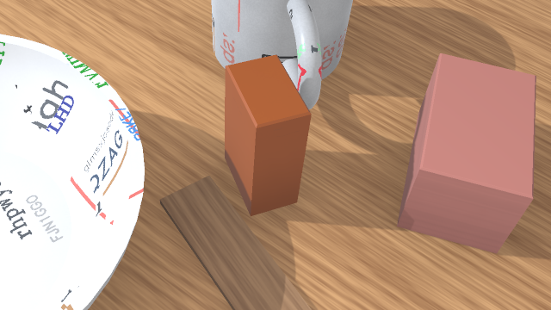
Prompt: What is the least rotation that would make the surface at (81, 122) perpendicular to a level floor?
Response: 37 degrees

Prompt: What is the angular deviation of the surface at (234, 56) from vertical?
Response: 1 degree

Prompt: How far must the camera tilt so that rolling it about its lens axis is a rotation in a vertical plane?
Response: 51 degrees

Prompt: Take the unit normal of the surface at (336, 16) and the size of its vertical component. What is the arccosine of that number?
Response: 89 degrees

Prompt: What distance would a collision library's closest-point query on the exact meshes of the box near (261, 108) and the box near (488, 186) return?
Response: 43mm

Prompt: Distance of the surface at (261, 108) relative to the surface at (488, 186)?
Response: 89mm

